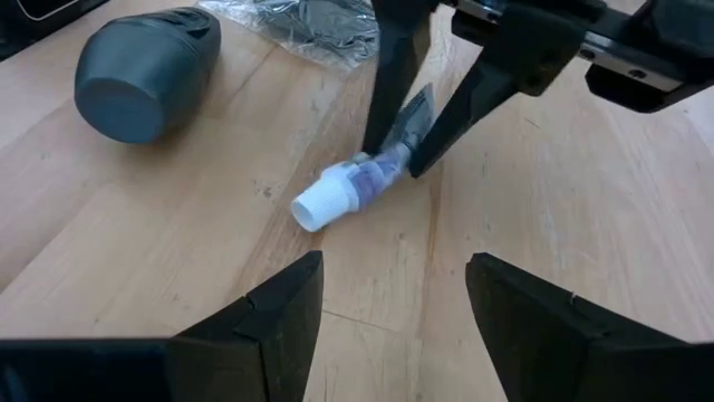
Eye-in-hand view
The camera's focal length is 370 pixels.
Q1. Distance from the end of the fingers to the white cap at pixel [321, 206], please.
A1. Around 40 mm

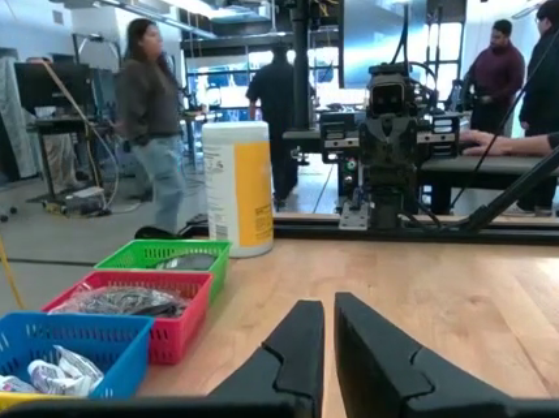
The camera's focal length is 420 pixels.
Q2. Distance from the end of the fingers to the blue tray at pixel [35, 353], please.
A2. Around 407 mm

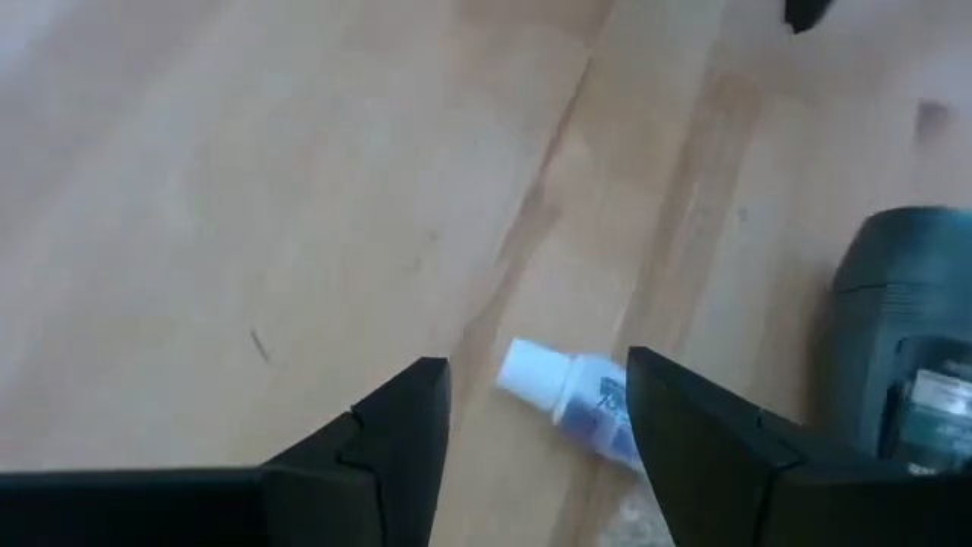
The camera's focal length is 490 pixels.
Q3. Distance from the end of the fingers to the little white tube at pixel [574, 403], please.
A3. Around 33 mm

